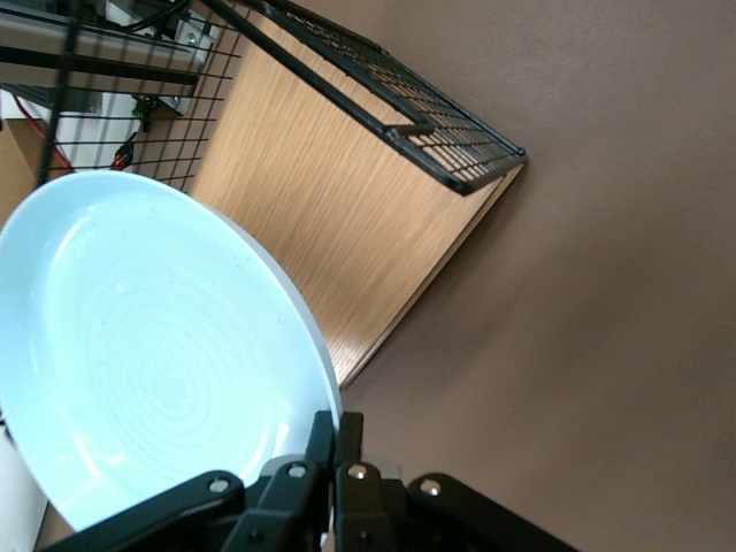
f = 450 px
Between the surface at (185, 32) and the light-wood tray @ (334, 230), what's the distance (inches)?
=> Around 11.7 in.
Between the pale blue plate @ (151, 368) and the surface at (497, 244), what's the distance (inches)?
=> Around 11.3 in.
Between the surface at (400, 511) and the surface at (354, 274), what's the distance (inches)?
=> Around 6.3 in.
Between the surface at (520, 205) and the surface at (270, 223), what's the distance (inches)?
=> Around 8.3 in.
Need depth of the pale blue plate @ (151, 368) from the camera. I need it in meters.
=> Around 0.196 m.
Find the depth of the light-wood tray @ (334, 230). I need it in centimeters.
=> Around 25.4 cm.
